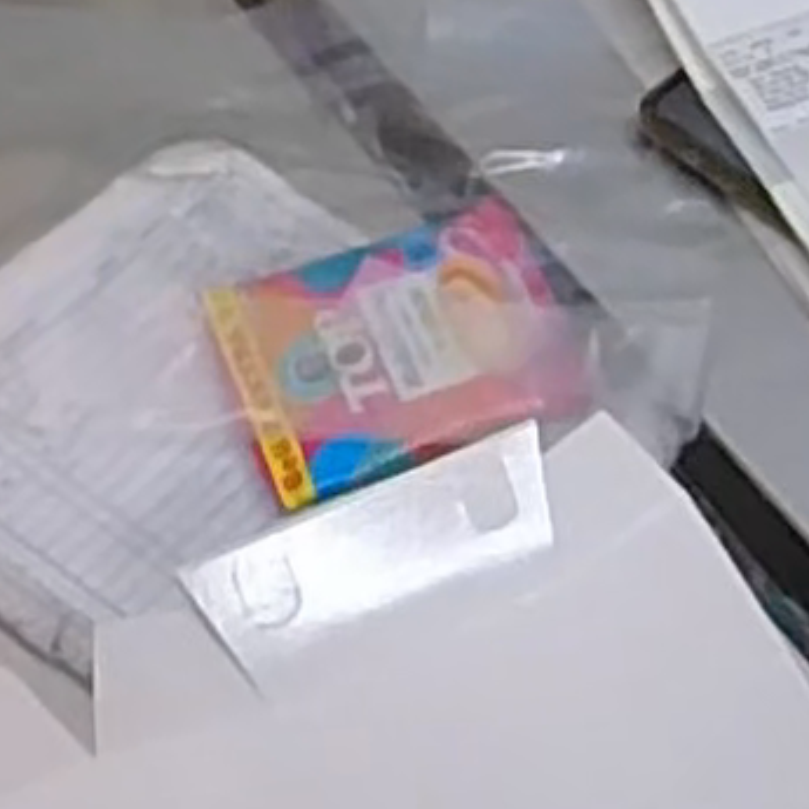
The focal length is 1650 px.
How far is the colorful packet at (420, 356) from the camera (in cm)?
51.1
